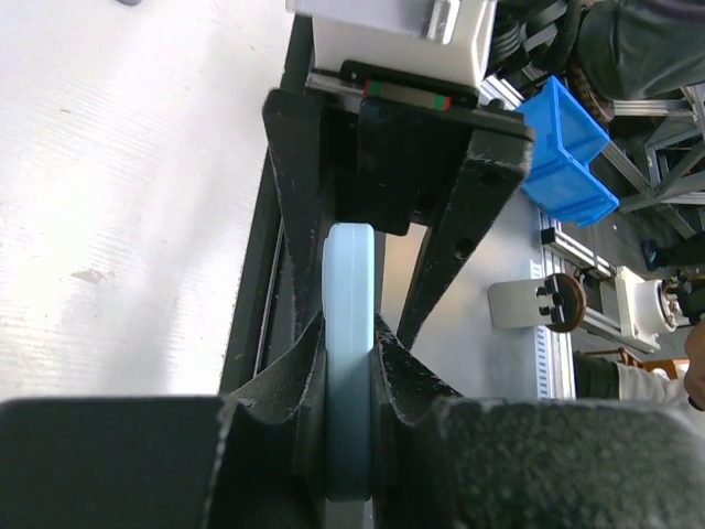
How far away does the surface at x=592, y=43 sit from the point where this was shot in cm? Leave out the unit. 184.3
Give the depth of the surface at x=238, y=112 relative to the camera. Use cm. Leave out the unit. 43.3
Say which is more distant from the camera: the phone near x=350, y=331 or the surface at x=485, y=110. surface at x=485, y=110
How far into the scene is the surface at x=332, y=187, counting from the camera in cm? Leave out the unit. 19.7
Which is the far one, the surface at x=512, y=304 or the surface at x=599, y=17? surface at x=599, y=17
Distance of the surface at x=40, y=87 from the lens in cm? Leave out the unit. 32.2
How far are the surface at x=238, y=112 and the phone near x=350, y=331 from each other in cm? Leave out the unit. 38.5
